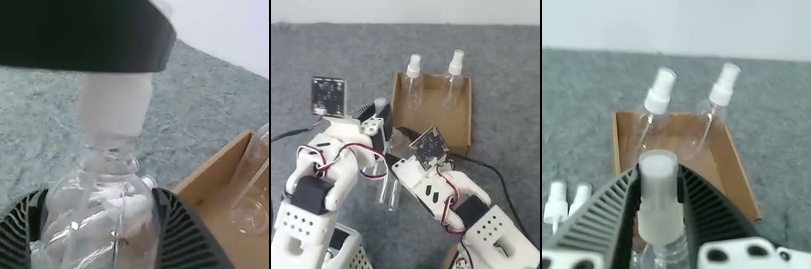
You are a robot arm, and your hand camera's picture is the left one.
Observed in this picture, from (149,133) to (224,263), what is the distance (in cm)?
28.7

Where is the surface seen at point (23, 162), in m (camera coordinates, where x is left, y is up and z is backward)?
(0.109, -0.027, -0.319)

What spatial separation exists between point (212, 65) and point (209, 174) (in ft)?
0.89

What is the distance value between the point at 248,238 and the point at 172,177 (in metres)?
0.08

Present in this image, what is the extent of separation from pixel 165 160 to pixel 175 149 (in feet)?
0.07

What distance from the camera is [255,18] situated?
465 mm

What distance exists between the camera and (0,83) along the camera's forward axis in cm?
41.3

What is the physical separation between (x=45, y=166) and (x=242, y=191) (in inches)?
7.13

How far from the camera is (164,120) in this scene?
1.288 feet

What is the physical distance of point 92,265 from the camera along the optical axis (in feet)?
0.37

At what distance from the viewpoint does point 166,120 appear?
0.39 metres

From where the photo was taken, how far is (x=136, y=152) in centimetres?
34.5

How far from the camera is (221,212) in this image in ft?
0.99

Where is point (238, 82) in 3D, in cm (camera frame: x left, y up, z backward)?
(-14.6, 7.4, -47.6)

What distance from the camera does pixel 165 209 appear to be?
113 mm

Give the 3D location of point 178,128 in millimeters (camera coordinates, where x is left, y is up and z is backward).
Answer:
(-51, 7, -385)

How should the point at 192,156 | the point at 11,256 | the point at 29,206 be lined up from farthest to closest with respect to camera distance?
the point at 192,156
the point at 29,206
the point at 11,256

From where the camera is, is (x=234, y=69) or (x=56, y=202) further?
(x=234, y=69)

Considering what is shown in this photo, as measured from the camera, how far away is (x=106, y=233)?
110 mm

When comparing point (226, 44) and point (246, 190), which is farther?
point (226, 44)

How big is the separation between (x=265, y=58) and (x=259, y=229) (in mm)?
282

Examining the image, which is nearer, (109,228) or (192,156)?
(109,228)

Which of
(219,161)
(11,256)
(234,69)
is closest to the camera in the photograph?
(11,256)
